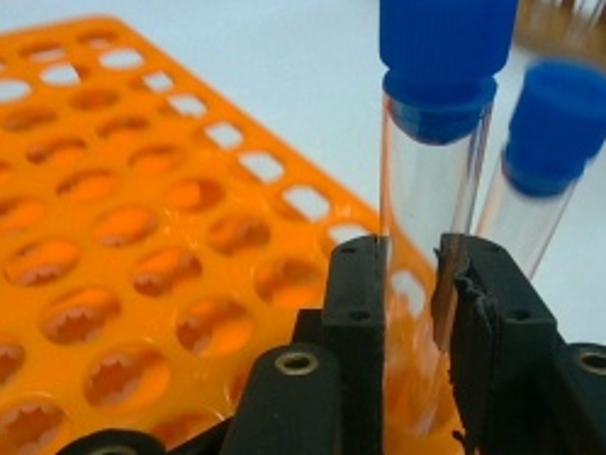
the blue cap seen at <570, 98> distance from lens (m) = 0.074
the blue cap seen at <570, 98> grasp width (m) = 0.013
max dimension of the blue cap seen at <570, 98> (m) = 0.019
